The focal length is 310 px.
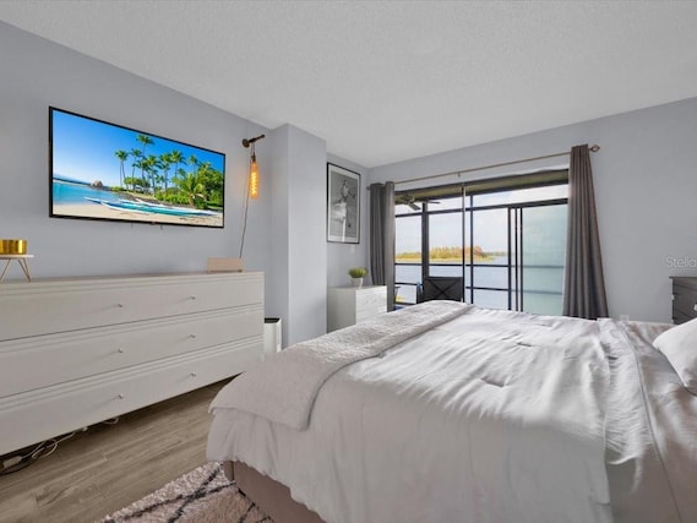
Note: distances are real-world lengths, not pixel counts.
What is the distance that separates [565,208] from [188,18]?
4.34 metres

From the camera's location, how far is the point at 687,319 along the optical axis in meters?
2.65

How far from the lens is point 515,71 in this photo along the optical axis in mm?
2533

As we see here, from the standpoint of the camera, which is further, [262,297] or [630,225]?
[630,225]

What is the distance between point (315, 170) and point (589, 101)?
286 cm

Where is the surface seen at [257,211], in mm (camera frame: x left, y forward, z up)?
(1028, 3413, 565)

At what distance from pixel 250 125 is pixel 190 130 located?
708mm

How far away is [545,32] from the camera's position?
2.09 meters

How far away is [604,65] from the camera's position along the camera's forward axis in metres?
2.49

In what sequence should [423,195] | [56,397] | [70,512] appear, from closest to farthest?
[70,512], [56,397], [423,195]

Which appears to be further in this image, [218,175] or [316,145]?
[316,145]

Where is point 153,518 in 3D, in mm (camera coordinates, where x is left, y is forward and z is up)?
(869, 1328, -1144)

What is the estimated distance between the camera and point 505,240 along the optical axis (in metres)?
4.46

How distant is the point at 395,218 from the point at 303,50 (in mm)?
3158

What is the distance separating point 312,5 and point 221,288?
6.75ft

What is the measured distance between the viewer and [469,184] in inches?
178

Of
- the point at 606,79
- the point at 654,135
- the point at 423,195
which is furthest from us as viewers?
the point at 423,195

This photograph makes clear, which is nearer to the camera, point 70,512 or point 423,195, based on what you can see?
point 70,512

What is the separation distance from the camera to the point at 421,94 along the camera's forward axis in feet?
9.41

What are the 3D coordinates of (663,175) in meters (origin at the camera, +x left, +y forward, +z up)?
(-3.13, 3.21, 0.86)

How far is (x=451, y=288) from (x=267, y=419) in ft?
10.8

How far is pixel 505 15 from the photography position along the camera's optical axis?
194cm

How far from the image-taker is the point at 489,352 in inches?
58.7
